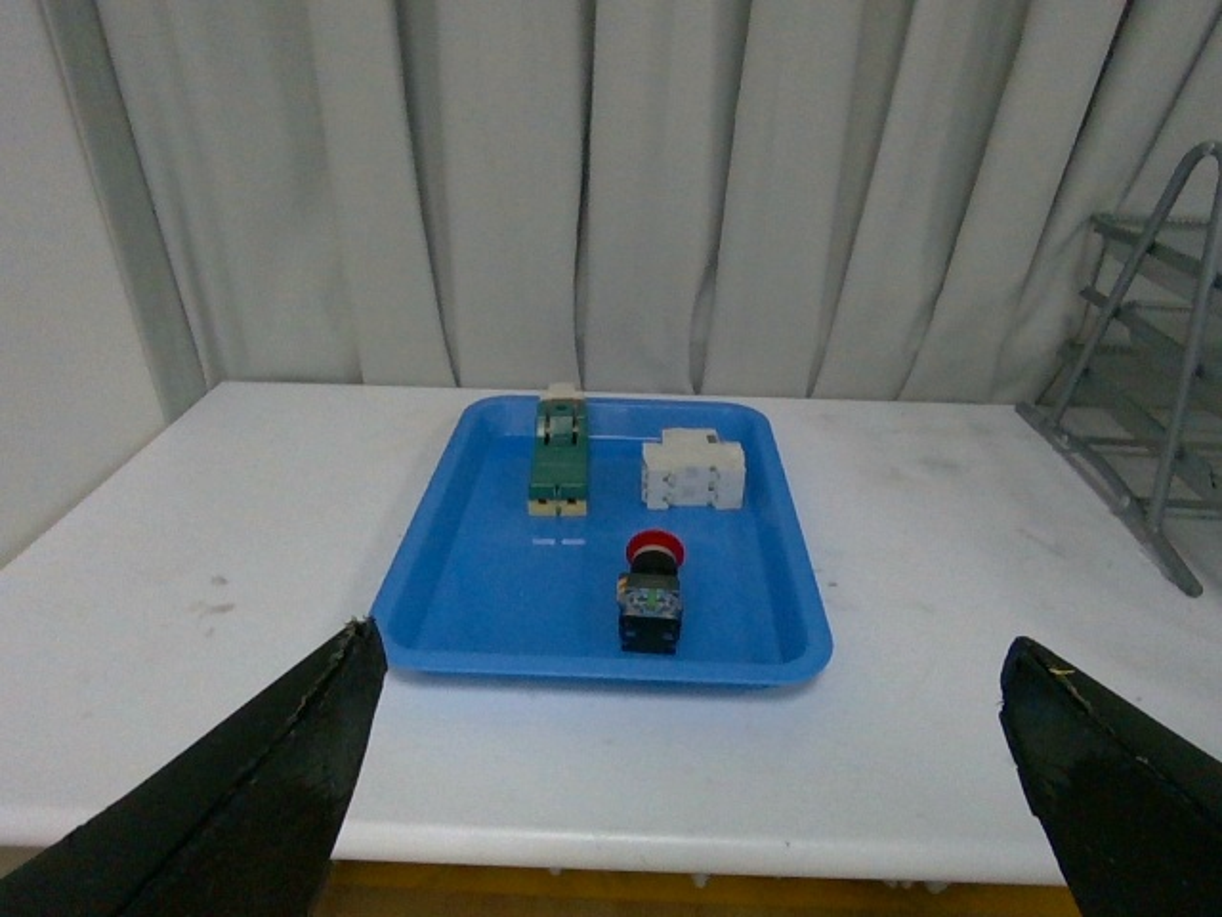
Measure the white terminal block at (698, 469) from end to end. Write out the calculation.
Actual size ≈ 7.8 cm
Edges: (642, 469), (745, 469)
Size in the image = 745 - 642 = 103 px
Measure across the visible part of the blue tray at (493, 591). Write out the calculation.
Actual size ≈ 25.8 cm
Edges: (408, 531), (805, 546)
Size in the image = sqrt((805 - 408)^2 + (546 - 531)^2) = 397 px
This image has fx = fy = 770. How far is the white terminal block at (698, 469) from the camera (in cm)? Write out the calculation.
Distance = focal length * actual size / size in the image = 770 * 7.8 / 103 = 58.3 cm
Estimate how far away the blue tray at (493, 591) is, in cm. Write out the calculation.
Distance = focal length * actual size / size in the image = 770 * 25.8 / 397 = 50.0 cm
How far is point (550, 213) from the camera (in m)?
0.631
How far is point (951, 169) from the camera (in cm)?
62.3
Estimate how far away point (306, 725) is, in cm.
7.9
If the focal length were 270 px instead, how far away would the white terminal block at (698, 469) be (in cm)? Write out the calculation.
Distance = focal length * actual size / size in the image = 270 * 7.8 / 103 = 20.4 cm
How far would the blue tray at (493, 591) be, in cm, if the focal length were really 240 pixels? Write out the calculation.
Distance = focal length * actual size / size in the image = 240 * 25.8 / 397 = 15.6 cm
